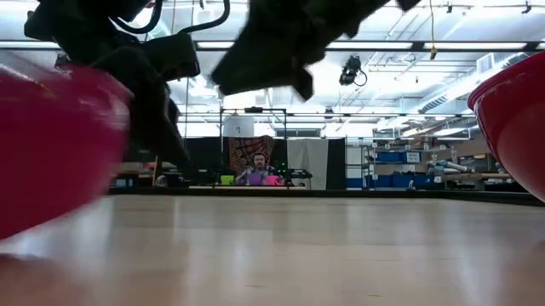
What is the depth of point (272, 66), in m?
0.269
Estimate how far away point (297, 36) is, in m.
0.229
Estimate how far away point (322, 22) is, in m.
0.229
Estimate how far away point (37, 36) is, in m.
0.291
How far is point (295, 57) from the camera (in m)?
0.287
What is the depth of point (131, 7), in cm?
27.3
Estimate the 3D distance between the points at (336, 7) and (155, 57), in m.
0.179
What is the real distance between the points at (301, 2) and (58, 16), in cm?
23.7
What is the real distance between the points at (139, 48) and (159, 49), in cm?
2.0
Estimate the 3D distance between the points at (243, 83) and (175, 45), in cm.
8.6
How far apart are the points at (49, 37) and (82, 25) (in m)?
0.072
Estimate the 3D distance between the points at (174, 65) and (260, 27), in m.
0.111
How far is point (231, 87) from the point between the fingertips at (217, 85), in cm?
1.4
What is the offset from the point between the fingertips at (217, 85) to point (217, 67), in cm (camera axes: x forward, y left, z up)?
-1.4, -0.3, 1.2
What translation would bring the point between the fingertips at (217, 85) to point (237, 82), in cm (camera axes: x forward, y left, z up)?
1.0, -1.7, 0.6
